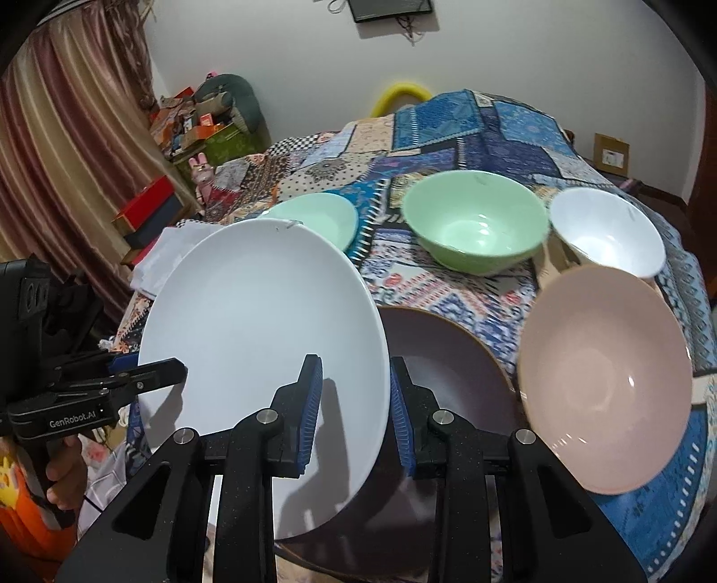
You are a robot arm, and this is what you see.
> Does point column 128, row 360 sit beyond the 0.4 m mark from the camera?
Nope.
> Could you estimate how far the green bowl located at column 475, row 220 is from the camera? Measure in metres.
Approximately 0.283 m.
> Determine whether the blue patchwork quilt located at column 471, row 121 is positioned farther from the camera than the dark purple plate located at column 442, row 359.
Yep.
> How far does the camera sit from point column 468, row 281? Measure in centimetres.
Approximately 23.3 cm.
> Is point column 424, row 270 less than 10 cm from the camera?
Nope.
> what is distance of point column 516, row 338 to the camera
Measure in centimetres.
Approximately 18.2 cm.
